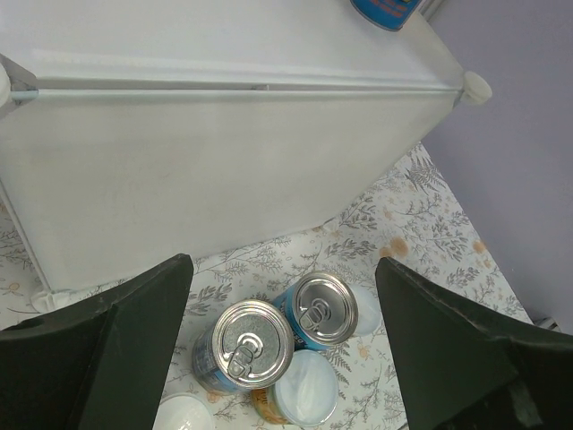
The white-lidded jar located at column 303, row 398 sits 27cm from the gripper's fingertips.
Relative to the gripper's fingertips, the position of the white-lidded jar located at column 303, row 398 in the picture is lower.
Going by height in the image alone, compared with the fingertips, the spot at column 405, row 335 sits lower.
